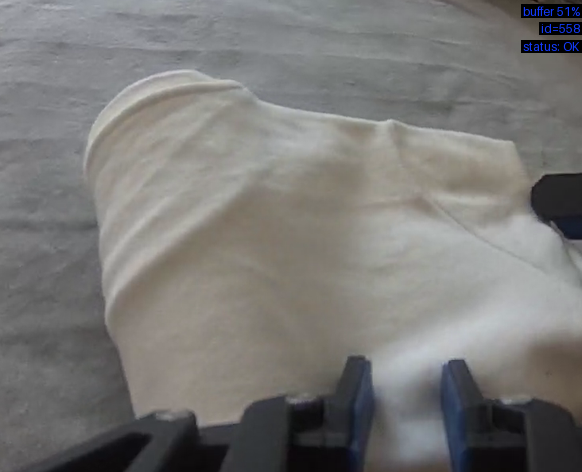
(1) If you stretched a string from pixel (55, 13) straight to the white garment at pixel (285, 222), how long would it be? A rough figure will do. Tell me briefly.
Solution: The distance from pixel (55, 13) to the white garment at pixel (285, 222) is 32 cm.
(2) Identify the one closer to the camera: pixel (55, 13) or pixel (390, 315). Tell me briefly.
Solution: From the camera's viewpoint, the closer of pixel (55, 13) and pixel (390, 315) is pixel (390, 315).
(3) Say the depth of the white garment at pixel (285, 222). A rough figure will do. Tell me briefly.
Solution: In this image, the depth of the white garment at pixel (285, 222) is roughly 18 cm.
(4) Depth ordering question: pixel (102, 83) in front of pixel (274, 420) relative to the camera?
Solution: no
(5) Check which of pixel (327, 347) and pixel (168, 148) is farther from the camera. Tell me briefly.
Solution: Measured from the camera, the farther of pixel (327, 347) and pixel (168, 148) is pixel (168, 148).
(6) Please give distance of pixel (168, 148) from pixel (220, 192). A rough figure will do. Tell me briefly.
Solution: As the crow flies, pixel (168, 148) to pixel (220, 192) is 3 cm.
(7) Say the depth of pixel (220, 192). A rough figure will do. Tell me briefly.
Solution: Pixel (220, 192) lies at roughly 18 cm from the camera.
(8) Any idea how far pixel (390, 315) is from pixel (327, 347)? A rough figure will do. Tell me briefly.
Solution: Measured point to point, pixel (390, 315) and pixel (327, 347) are 2 cm apart.
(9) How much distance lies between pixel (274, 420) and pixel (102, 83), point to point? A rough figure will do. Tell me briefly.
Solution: The 3D distance between pixel (274, 420) and pixel (102, 83) comes to 29 cm.
